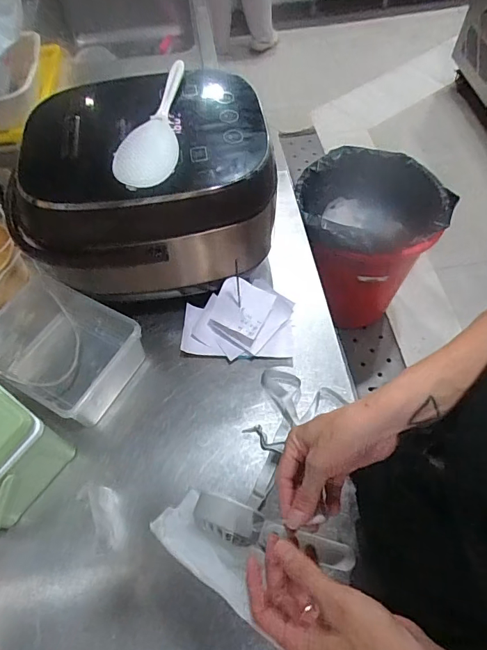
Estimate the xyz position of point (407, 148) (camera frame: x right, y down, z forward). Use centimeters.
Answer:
(78.2, -84.2, 199.7)

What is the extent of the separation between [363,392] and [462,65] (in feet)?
5.84

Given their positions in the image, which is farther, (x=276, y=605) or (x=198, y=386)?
(x=198, y=386)

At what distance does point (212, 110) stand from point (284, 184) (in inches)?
11.12

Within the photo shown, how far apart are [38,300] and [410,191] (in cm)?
118.0

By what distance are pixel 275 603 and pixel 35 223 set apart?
1.601 feet

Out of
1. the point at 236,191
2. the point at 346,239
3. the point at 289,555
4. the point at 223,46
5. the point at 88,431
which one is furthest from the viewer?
the point at 223,46

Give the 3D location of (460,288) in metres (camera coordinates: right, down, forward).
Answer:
(0.840, -0.142, 1.622)

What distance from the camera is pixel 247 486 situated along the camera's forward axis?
0.55 m

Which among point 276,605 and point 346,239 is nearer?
point 276,605

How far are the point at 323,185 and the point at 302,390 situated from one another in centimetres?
94.1

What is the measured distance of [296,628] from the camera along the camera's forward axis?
0.35 m

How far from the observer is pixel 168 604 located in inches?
19.52

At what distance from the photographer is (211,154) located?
50.3cm

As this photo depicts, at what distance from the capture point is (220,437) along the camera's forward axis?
1.914 ft

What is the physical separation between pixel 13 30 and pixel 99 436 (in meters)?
0.67

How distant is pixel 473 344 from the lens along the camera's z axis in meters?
0.39

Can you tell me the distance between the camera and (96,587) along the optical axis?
517mm

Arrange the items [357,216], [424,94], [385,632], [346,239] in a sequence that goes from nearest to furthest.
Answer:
[385,632]
[346,239]
[357,216]
[424,94]

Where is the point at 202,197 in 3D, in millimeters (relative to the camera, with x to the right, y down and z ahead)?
(-47, -148, 484)

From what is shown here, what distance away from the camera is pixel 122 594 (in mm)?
506

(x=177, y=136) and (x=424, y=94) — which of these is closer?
(x=177, y=136)

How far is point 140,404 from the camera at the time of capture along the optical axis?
24.37 inches
